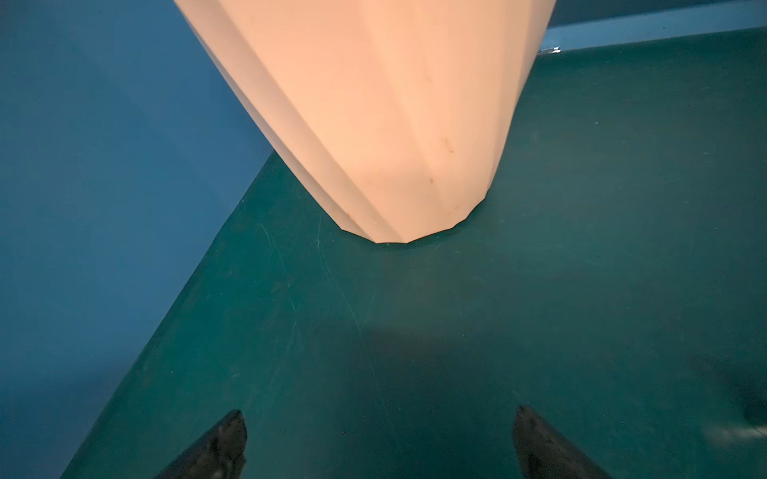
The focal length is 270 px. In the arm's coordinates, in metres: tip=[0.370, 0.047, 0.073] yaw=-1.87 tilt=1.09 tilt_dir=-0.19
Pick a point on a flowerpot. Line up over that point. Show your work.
Flowerpot: pixel (373, 103)
Spot straight below the gripper: (405, 415)
Error right in the picture ≈ 0.009 m, ignoring height (the point only appears left of the landing spot because of the viewpoint)
Error up in the picture ≈ 0.089 m
Picture right, in the arm's axes = (cos(yaw), sin(yaw)) = (cos(-1.87), sin(-1.87)) = (-0.295, -0.956)
Picture up, in the arm's axes = (-sin(yaw), cos(yaw)) = (0.956, -0.295)
Move = error right · picture right + error up · picture up = 0.009 · (-0.295, -0.956) + 0.089 · (0.956, -0.295) = (0.082, -0.035) m
New position = tip + move = (0.370, 0.047) + (0.082, -0.035) = (0.452, 0.012) m
Length of the move = √(0.082² + (-0.035)²) = 0.089 m
Already lined up (within 0.02 m)? 0.089 ≥ 0.02, so no
